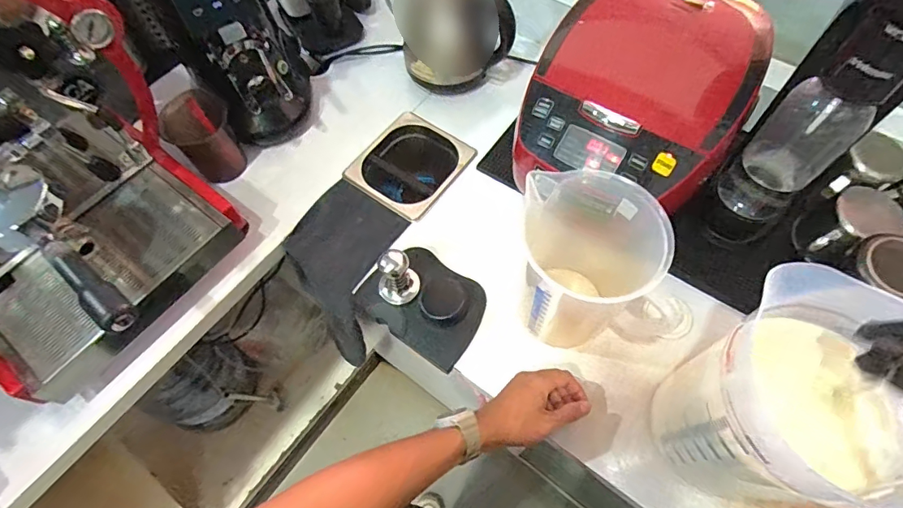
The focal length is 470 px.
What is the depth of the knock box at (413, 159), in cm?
84.1
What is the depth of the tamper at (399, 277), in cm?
64.1
